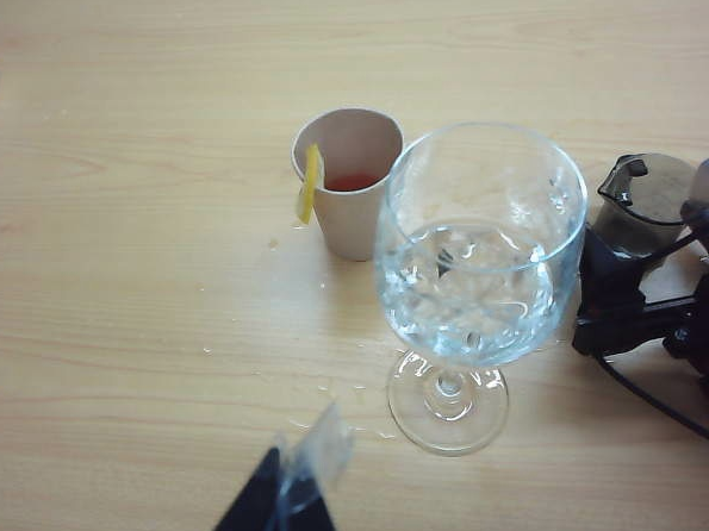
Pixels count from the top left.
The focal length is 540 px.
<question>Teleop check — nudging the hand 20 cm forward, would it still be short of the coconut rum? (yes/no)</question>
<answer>no</answer>
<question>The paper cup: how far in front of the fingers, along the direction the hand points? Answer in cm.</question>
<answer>approximately 23.7 cm</answer>
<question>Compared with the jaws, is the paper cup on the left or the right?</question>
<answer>right</answer>
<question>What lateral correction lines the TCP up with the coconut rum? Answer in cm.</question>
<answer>5.7 cm right</answer>
